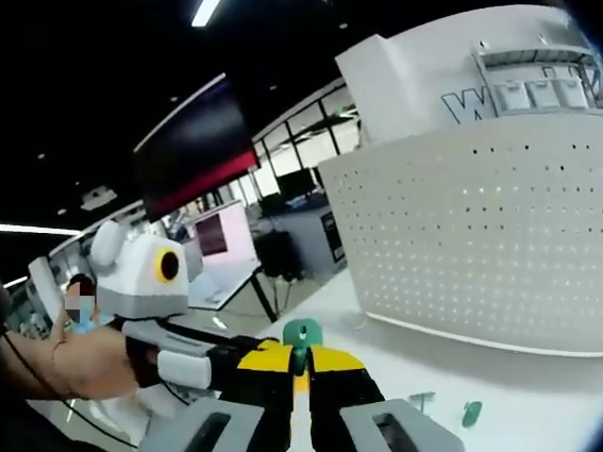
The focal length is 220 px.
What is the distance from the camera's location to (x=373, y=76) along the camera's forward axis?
218.6 centimetres

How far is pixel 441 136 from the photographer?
24.1 centimetres

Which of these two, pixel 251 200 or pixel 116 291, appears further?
pixel 251 200

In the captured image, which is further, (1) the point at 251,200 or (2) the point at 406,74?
(1) the point at 251,200

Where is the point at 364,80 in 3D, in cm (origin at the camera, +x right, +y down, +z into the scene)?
(77.0, -182.3, 229.8)

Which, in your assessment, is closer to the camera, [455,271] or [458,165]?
[458,165]

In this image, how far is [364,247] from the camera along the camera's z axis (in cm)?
43.4

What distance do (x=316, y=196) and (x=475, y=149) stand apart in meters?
2.91

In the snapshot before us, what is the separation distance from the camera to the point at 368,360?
37.1cm

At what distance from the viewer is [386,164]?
326 mm

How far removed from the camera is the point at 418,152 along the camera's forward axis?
10.94 inches

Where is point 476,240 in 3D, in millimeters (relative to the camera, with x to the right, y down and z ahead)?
(251, 16, 250)

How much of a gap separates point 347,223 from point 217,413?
41.9 centimetres

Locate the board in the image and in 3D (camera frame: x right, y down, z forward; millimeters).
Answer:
[488,243], at (263, 18, 236)

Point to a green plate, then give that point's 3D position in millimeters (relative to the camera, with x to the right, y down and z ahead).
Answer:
(299,333), at (-1, 60, 117)

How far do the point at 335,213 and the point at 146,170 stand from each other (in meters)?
0.79

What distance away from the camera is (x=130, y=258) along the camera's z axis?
125 millimetres

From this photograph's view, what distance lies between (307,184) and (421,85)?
2068 millimetres

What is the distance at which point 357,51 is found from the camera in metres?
2.15
